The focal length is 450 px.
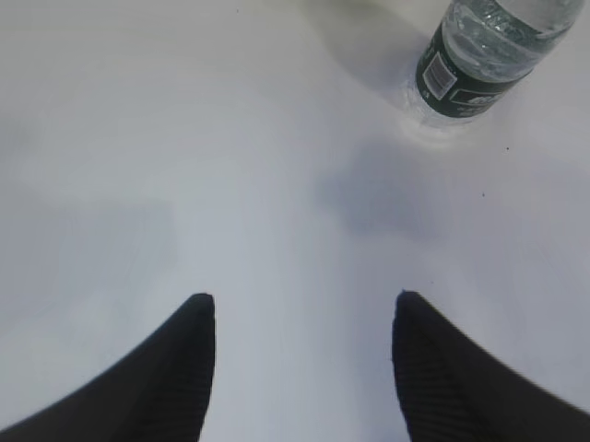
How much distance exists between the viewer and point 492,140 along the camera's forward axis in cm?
34.0

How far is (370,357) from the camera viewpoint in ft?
1.01

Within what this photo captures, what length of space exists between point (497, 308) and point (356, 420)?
0.12 metres

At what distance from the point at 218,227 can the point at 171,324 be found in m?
0.22

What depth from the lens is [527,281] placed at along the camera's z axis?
322 millimetres

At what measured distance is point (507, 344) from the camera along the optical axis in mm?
313

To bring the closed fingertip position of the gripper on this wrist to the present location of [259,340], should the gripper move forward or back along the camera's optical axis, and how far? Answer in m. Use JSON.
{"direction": "forward", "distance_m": 0.187}

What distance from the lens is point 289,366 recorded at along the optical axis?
0.30 meters

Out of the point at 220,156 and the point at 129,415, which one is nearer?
the point at 129,415

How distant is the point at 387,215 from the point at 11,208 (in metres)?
0.27

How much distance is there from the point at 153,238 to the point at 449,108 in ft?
0.72

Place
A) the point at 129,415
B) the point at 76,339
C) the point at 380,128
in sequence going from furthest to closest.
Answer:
the point at 380,128
the point at 76,339
the point at 129,415

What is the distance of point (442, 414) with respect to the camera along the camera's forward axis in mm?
85

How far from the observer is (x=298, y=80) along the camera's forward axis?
34.5cm

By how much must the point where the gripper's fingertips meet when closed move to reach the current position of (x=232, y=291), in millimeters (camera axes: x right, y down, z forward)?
(-46, 27, 193)

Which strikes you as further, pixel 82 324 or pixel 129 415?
pixel 82 324

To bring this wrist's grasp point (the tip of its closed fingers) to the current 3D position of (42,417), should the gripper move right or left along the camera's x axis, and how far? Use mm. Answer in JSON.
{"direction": "left", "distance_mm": 40}

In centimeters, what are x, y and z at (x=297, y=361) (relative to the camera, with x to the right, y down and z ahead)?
(0.1, 10.5, 30.6)

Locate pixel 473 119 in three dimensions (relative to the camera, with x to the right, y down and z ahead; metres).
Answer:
(0.128, -0.062, 0.327)

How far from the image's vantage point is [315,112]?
340mm

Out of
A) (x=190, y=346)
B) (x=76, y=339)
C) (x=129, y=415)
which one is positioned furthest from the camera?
(x=76, y=339)

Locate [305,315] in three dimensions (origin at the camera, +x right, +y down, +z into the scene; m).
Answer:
(0.007, 0.075, 0.311)

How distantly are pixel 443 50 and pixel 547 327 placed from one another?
202 mm

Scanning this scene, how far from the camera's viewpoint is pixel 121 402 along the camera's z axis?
71 millimetres

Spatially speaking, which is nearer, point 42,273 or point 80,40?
point 42,273

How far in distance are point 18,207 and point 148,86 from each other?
0.410 feet

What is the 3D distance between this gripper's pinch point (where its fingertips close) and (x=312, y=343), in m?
0.20
